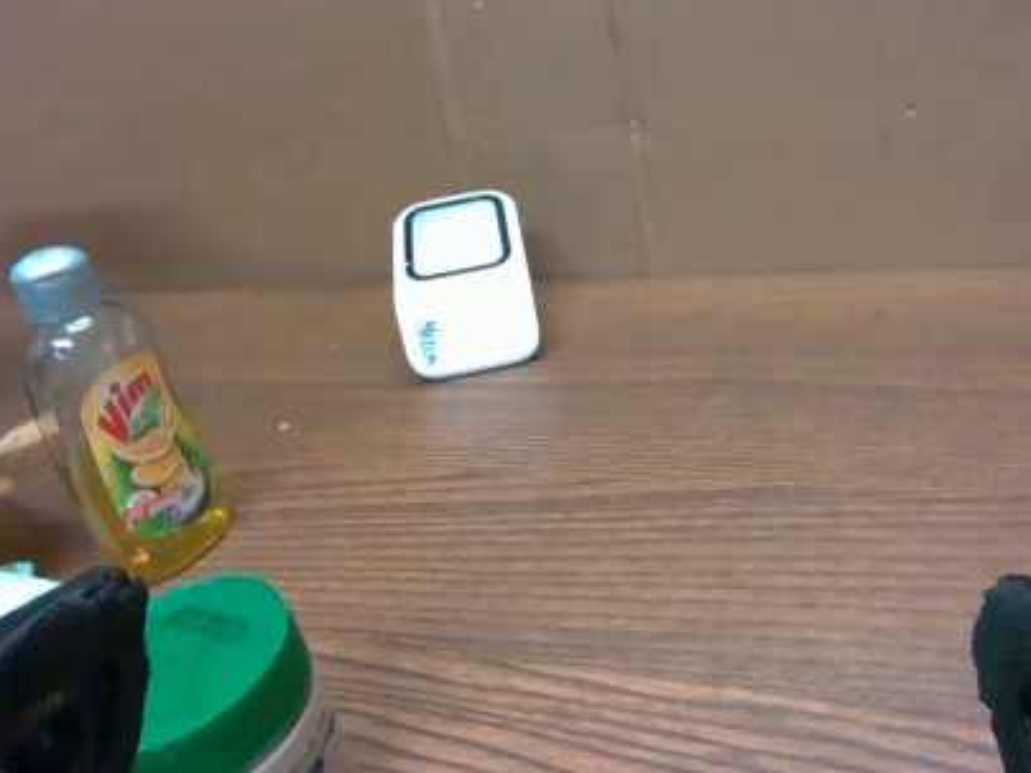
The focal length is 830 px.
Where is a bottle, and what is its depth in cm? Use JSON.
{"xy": [116, 427], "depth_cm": 37.8}
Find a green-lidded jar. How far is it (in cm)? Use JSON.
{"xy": [241, 713], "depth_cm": 22.6}
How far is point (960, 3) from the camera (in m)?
0.509
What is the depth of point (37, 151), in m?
0.808
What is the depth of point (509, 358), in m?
0.550
